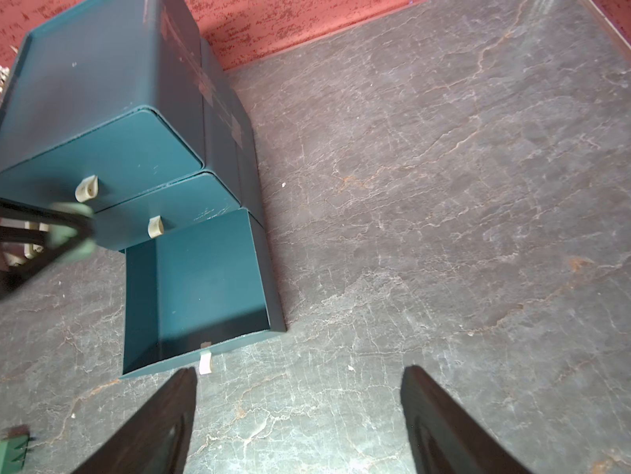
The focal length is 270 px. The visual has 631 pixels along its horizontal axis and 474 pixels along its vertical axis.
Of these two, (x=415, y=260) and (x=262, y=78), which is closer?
(x=415, y=260)

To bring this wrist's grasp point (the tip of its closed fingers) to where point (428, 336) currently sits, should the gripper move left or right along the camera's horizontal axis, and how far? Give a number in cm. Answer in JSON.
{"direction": "right", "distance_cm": 12.6}

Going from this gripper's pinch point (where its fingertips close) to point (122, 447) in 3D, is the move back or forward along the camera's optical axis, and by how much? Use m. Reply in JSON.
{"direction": "back", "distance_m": 0.037}

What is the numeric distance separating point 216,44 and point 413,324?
1.915 ft

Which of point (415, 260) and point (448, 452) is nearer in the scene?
point (448, 452)

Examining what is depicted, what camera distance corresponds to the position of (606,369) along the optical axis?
10.24 inches

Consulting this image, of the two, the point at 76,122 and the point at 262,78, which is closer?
the point at 76,122

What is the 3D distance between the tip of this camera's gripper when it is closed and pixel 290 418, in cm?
24.1

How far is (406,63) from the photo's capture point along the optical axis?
0.429 m

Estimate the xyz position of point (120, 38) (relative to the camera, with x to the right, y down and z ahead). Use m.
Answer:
(-0.176, -0.167, 0.222)

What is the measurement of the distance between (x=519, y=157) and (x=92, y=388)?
0.631 meters

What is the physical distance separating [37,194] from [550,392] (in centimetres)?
49.3

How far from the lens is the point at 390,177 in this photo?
368 millimetres

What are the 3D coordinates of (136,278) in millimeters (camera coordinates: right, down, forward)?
(-244, 53, 342)

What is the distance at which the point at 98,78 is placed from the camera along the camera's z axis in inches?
8.20

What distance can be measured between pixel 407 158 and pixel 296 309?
0.240 m

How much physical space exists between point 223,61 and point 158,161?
436 millimetres

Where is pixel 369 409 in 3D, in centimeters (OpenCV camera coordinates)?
(5.4, 16.6, 28.3)

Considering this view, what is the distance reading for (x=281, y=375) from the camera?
0.311 meters

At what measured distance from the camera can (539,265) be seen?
0.977 ft

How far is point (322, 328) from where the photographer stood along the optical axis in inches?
12.59

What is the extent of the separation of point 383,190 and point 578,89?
26.2 centimetres

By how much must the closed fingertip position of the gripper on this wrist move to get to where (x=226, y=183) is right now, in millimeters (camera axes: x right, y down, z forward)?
(-88, -101, 176)

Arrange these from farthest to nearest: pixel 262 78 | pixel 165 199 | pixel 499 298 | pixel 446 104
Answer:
pixel 262 78
pixel 446 104
pixel 499 298
pixel 165 199

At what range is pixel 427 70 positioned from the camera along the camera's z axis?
0.415 metres

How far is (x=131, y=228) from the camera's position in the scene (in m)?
0.294

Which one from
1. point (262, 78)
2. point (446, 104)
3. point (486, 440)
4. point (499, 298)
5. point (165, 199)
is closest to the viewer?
point (486, 440)
